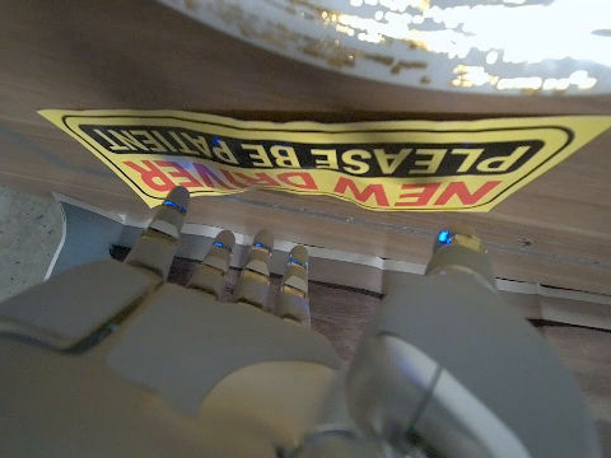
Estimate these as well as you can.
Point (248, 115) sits 0.127 m from the camera.
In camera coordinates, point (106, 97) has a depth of 0.130 m.
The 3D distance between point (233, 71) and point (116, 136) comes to 0.109 m.
